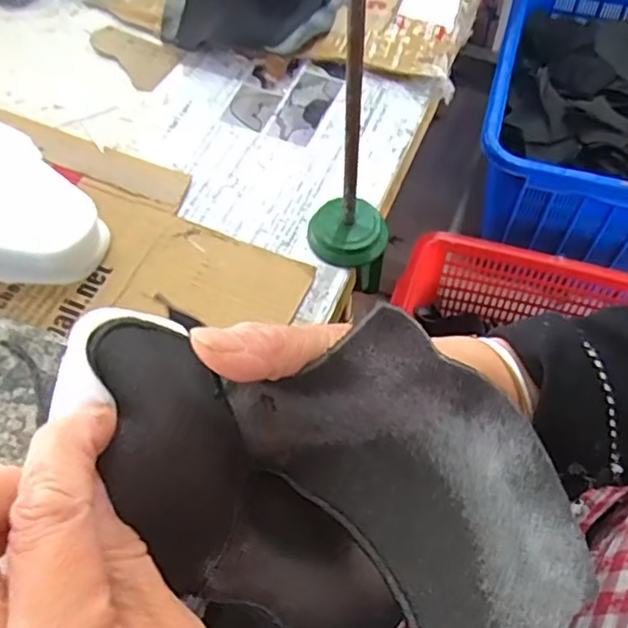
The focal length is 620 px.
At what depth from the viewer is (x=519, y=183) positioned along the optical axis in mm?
1104

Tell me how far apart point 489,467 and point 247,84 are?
0.469 m

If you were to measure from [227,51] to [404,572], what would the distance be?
51.4cm

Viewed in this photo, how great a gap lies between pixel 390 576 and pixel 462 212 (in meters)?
1.373

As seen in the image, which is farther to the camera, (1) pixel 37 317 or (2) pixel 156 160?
(2) pixel 156 160

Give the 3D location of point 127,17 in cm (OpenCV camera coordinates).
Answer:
(-18.0, -28.8, 64.8)

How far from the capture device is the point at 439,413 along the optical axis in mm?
242

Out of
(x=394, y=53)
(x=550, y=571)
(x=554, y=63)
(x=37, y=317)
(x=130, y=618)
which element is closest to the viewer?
(x=130, y=618)

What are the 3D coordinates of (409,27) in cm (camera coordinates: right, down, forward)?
(9.6, -27.9, 62.1)

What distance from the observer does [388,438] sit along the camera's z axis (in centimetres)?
25.3

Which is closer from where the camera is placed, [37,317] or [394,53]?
[37,317]

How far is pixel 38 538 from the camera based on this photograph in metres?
0.163

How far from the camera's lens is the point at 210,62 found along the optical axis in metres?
0.607

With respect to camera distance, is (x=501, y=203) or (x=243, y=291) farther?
(x=501, y=203)

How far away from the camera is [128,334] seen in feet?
0.727

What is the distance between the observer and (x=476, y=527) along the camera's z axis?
23.3 centimetres

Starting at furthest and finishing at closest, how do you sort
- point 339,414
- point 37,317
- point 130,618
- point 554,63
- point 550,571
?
point 554,63
point 37,317
point 339,414
point 550,571
point 130,618

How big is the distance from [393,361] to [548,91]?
122.9cm

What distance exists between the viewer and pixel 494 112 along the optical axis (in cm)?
110.6

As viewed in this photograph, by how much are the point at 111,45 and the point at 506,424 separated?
55.5cm

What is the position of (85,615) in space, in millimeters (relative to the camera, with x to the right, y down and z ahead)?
(-56, 75, 154)

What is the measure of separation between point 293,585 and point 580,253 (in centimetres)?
109.1

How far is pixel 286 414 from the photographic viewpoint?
10.41 inches
